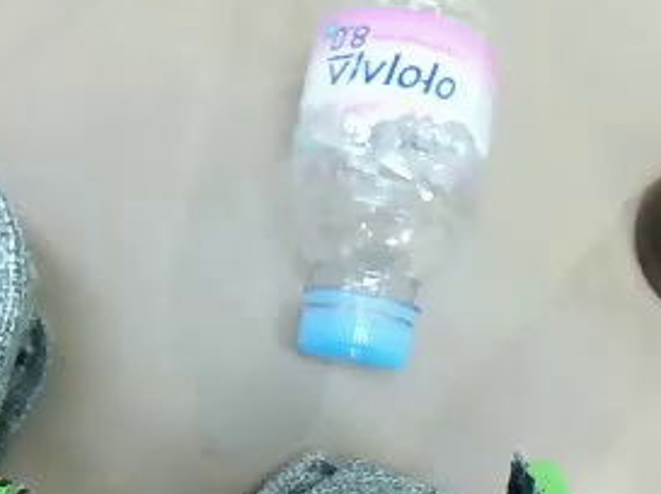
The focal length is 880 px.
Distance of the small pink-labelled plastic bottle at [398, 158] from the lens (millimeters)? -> 236
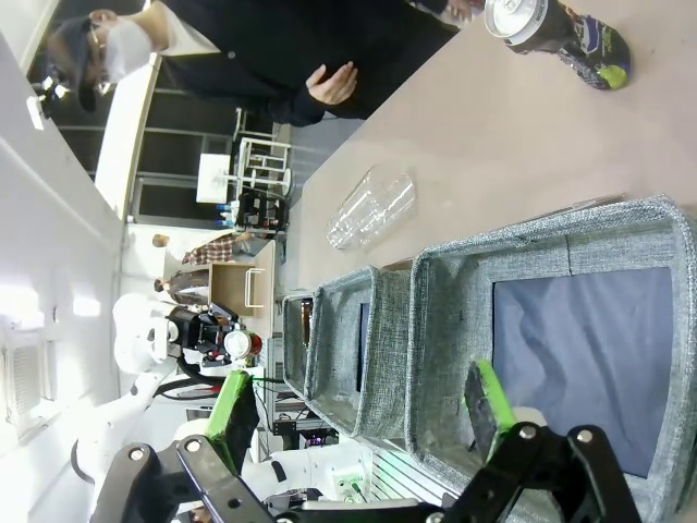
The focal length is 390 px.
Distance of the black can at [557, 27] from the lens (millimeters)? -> 202
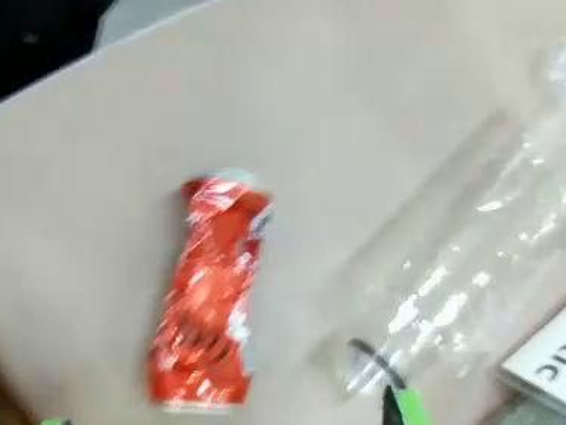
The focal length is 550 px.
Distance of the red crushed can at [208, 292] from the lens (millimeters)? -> 273
